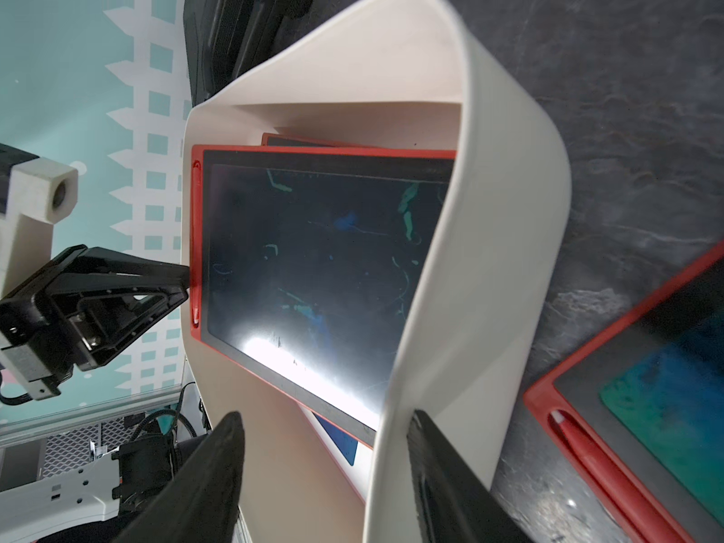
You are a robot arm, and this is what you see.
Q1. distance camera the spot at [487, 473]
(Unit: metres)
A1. Approx. 0.147 metres.

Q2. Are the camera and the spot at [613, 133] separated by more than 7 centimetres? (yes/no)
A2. Yes.

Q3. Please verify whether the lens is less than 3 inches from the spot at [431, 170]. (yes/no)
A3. No.

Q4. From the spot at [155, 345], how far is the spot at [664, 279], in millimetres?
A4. Approx. 835 millimetres.

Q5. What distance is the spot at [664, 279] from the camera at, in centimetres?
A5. Approx. 10.8 centimetres.

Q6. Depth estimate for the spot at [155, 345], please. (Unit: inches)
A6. Approx. 26.6 inches.

